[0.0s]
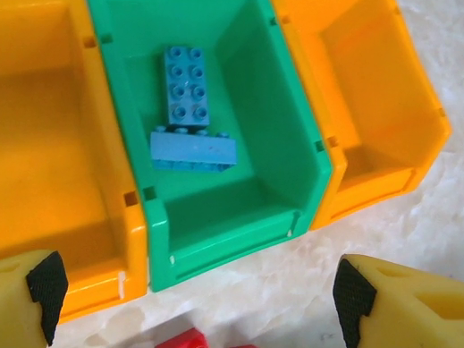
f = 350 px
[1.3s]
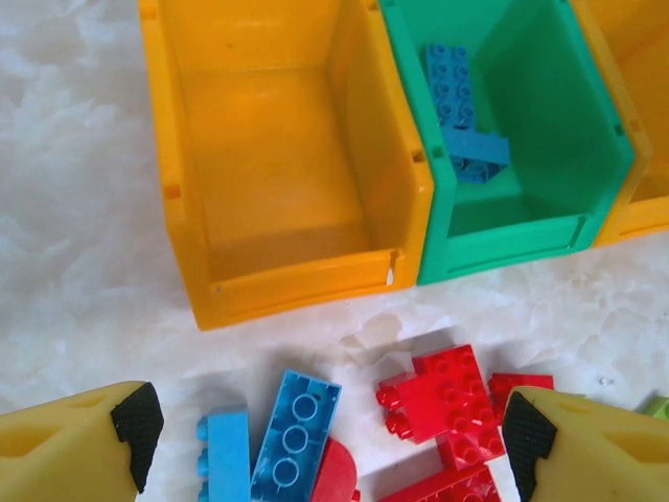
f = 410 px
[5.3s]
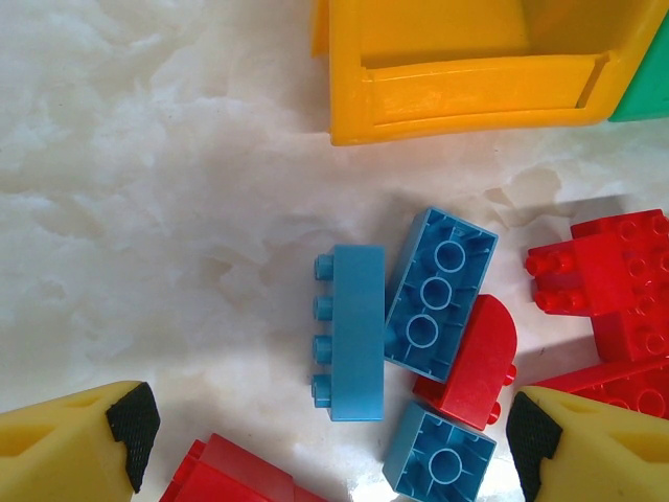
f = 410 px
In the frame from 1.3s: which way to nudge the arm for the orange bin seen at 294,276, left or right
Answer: left
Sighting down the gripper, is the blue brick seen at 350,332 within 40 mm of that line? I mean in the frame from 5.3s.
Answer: yes
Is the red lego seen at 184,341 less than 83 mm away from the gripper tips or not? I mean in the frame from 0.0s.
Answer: no
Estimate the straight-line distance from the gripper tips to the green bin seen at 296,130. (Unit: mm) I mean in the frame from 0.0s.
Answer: 156 mm
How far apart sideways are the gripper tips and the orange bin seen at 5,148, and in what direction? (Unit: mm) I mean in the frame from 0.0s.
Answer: 130 mm to the left
